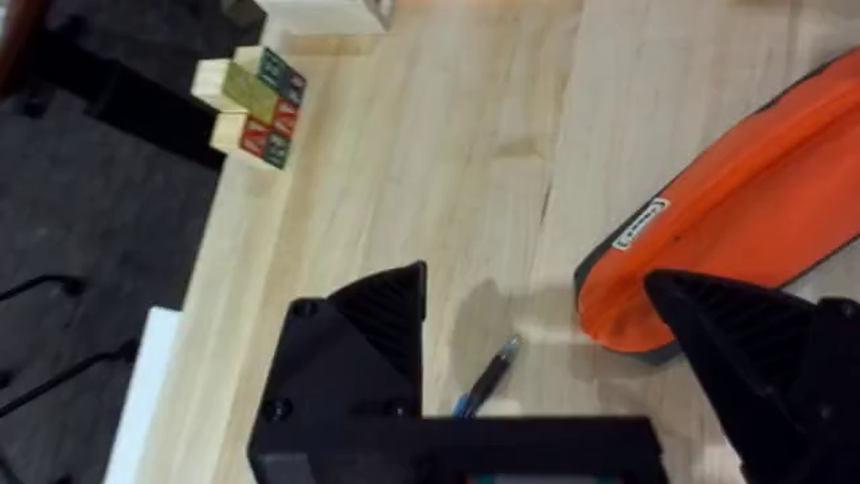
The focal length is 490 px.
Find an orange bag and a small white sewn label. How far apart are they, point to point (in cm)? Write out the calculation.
Orange bag: at (750, 217), depth ≈ 23.5 cm
Small white sewn label: at (659, 206), depth ≈ 24.9 cm
Offset in the image plane ≈ 3.8 cm
Depth offset = 24.9 - 23.5 = 1.4 cm
Straight-line distance = √(offset in the image plane² + depth offset²) = √(3.8² + 1.4²) = 4.0 cm
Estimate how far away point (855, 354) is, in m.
0.151
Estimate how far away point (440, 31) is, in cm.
41.9
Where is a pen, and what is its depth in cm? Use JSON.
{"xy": [470, 402], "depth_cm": 33.3}
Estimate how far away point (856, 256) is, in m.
0.277
